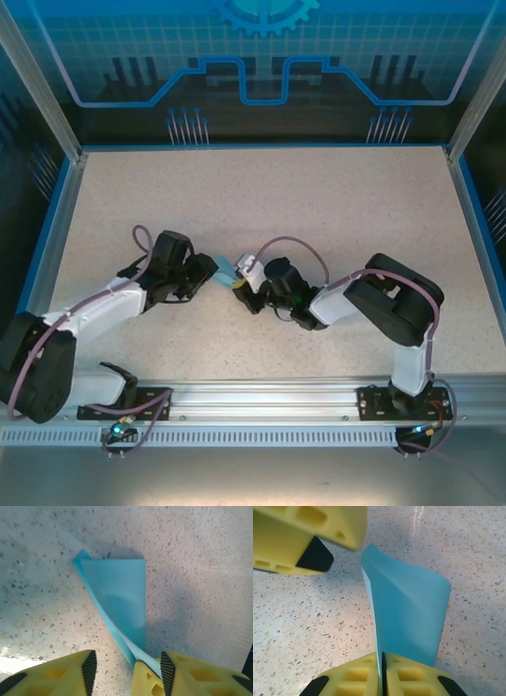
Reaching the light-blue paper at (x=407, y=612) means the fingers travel 2.3cm right, 0.3cm up and 5.3cm forward.
